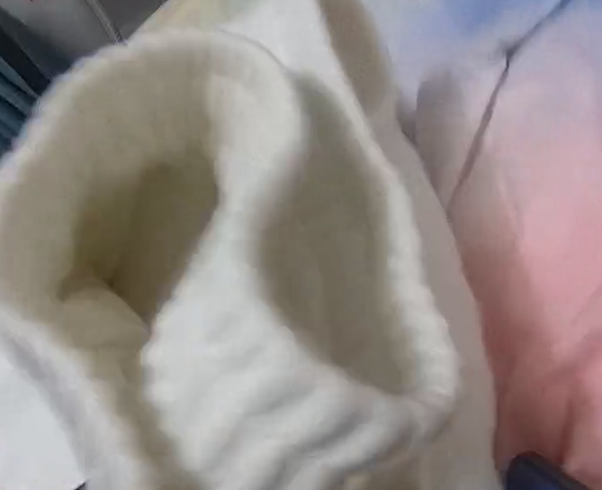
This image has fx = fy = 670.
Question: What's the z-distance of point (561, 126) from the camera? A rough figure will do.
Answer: That's 0.2 meters.

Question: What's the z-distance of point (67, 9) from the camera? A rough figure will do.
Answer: That's 1.6 meters.

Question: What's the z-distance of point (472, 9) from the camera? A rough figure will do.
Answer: That's 0.3 meters.

